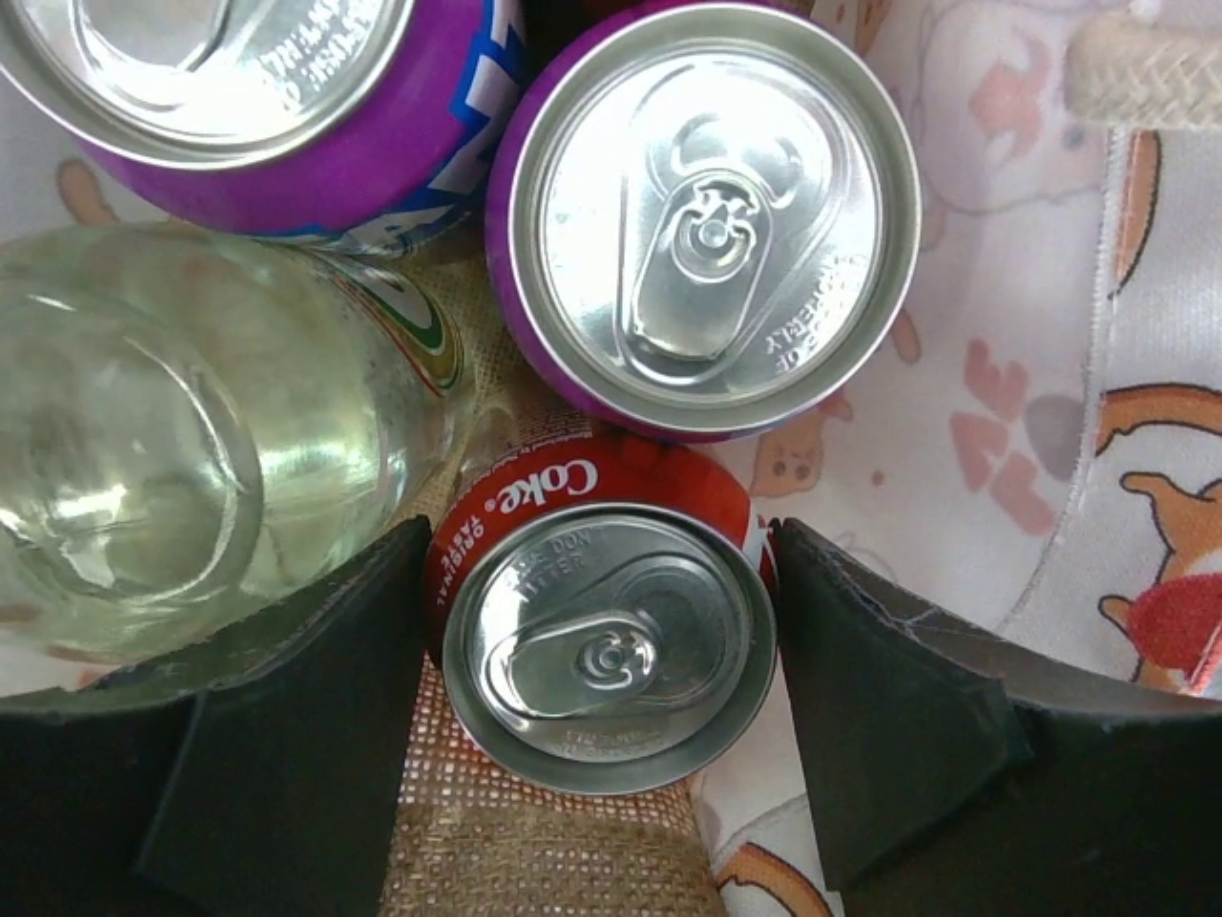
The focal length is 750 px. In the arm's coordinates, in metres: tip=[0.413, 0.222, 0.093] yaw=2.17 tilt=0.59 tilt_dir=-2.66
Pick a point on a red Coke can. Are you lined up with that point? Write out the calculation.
Red Coke can: at (608, 660)
Spot straight below the gripper: (601, 545)
Offset right in the picture ≈ -0.003 m
Offset up in the picture ≈ -0.002 m
Picture right, in the arm's axes = (cos(yaw), sin(yaw)) = (cos(2.17), sin(2.17)) = (-0.564, 0.826)
Picture up, in the arm's axes = (-sin(yaw), cos(yaw)) = (-0.826, -0.564)
Move = offset right * picture right + offset up * picture up = -0.003 * (-0.564, 0.826) + (-0.002) * (-0.826, -0.564) = (0.003, -0.001) m
Goal = tip + move = (0.413, 0.222) + (0.003, -0.001) = (0.416, 0.221) m
Distance to move = sqrt(0.003^2 + (-0.001)^2) = 0.003 m
Lined up (within 0.02 m)? 0.003 < 0.02, so yes
